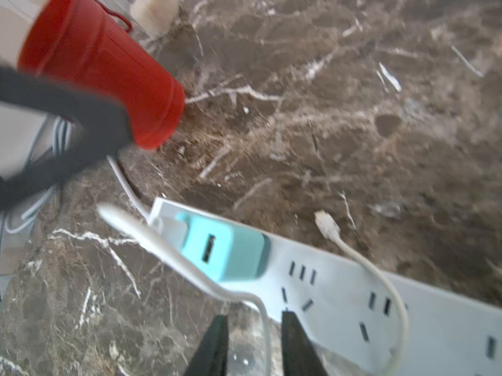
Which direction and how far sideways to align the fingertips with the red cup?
0.130 metres to the left.
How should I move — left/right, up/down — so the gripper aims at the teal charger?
0.013 metres to the left / 0.022 metres up.
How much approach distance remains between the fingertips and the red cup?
About 0.150 metres.
